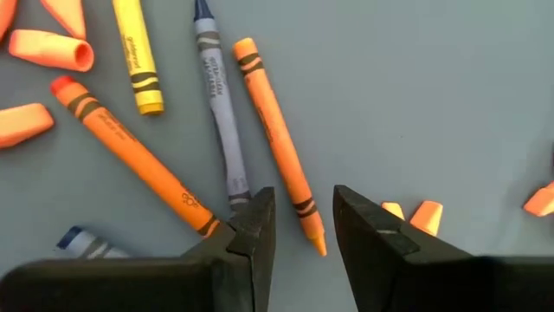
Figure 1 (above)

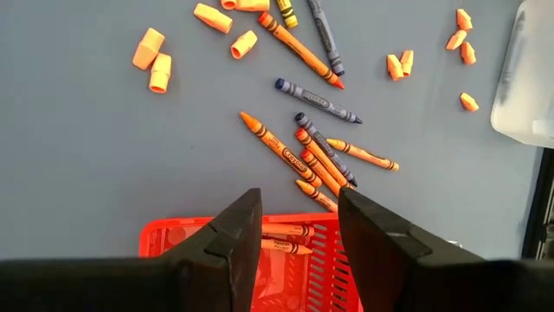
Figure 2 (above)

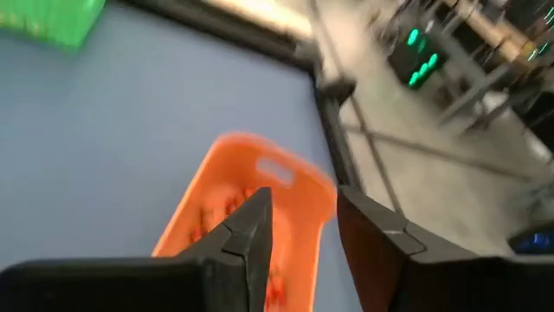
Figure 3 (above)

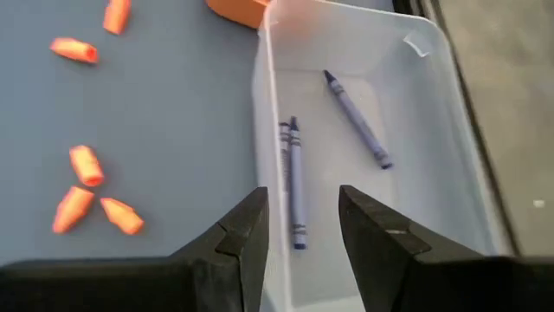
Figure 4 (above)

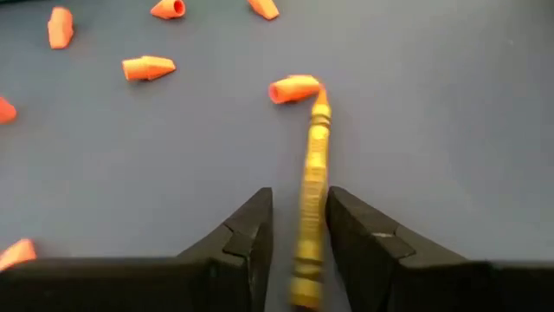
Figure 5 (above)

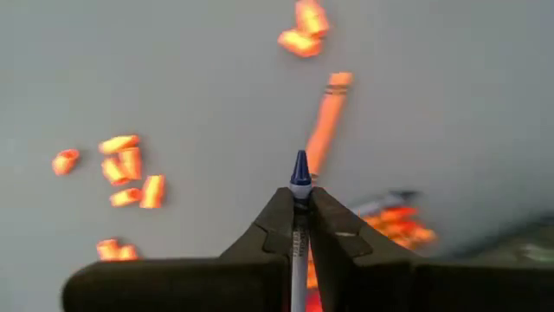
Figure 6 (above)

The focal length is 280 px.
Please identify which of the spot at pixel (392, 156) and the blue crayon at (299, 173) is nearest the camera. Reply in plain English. Comparing how far the spot at pixel (392, 156) and the blue crayon at (299, 173) are from the camera, the nearer is the blue crayon at (299, 173).
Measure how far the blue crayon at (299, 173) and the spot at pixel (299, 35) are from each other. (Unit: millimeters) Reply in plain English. Measured in 3D, the distance from the blue crayon at (299, 173) to the spot at pixel (299, 35) is 117 millimetres.
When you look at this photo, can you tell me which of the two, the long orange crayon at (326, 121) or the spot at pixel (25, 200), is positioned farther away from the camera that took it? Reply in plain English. Of the long orange crayon at (326, 121) and the spot at pixel (25, 200), the one sitting further away is the spot at pixel (25, 200).
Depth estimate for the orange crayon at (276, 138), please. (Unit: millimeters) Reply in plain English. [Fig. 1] The distance from the camera to the orange crayon at (276, 138) comes out to 110 millimetres.
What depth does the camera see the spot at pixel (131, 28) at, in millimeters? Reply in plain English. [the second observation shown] From where the picture was taken, the spot at pixel (131, 28) is about 173 millimetres away.
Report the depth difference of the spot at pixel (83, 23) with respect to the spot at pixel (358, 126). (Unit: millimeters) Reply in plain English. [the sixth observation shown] The additional distance from the camera to the spot at pixel (83, 23), beyond the spot at pixel (358, 126), is 38 millimetres.
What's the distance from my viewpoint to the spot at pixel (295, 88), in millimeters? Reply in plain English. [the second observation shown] Along the camera's viewing axis, the spot at pixel (295, 88) is 223 millimetres out.
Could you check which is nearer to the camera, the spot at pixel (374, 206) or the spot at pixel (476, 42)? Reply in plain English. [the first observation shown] Between the spot at pixel (374, 206) and the spot at pixel (476, 42), the one more in the foreground is the spot at pixel (374, 206).
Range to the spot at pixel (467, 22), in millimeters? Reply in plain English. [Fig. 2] The depth at the spot at pixel (467, 22) is 300 millimetres.
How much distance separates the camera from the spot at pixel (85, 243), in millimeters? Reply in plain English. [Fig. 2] The camera is separated from the spot at pixel (85, 243) by 174 millimetres.
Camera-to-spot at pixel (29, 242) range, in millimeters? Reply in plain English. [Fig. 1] Looking through the camera, the spot at pixel (29, 242) is about 94 millimetres away.
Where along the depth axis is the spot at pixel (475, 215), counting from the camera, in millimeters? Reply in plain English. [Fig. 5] The distance from the camera to the spot at pixel (475, 215) comes out to 100 millimetres.
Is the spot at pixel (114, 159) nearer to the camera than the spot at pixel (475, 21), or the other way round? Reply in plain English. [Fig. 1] The nearer to the camera, of the spot at pixel (475, 21) and the spot at pixel (114, 159), is the spot at pixel (114, 159).
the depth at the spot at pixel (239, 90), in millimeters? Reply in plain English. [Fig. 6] The spot at pixel (239, 90) lies at roughly 199 millimetres from the camera.
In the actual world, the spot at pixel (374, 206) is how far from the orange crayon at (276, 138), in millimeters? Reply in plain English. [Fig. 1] The segment joining the spot at pixel (374, 206) and the orange crayon at (276, 138) has a length of 45 millimetres.
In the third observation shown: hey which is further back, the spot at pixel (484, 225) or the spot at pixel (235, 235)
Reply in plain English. Given the spot at pixel (484, 225) and the spot at pixel (235, 235), the farther one from the lens is the spot at pixel (484, 225).
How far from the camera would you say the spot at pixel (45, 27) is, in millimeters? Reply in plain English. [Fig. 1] Along the camera's viewing axis, the spot at pixel (45, 27) is 94 millimetres out.
